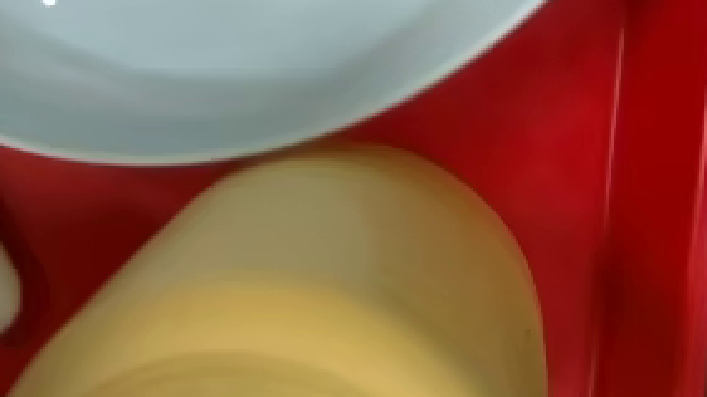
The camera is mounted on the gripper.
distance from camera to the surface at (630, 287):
0.145 m
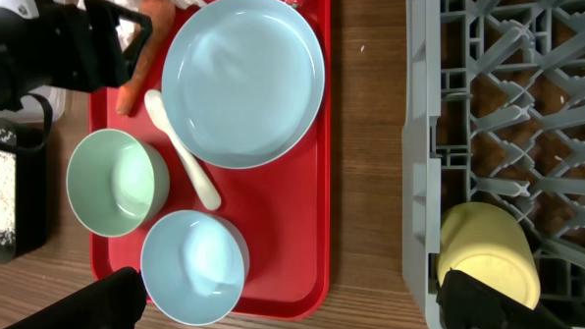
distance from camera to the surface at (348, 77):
0.332 m
